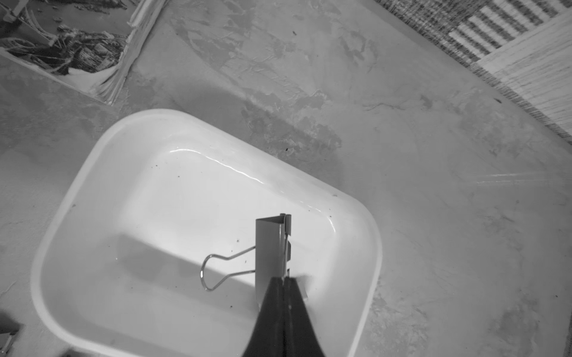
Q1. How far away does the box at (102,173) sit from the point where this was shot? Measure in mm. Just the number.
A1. 151

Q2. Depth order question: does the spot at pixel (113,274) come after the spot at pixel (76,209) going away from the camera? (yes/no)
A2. Yes

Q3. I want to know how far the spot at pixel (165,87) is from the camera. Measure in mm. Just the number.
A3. 219

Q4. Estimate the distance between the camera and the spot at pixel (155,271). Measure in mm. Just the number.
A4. 200

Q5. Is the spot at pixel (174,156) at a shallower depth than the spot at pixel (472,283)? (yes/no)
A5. Yes

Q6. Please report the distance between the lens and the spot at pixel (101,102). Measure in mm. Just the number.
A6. 206

